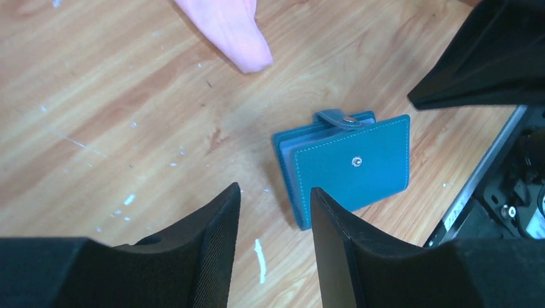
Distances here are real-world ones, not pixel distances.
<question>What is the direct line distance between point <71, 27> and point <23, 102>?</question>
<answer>About 6.3 cm.</answer>
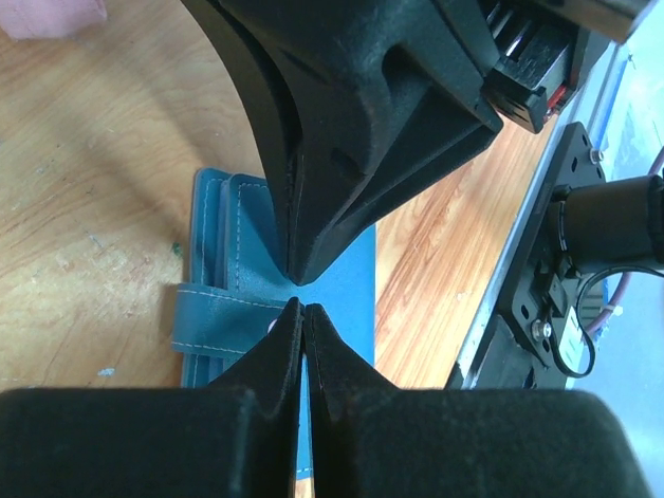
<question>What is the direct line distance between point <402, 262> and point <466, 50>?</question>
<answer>About 16.8 cm.</answer>
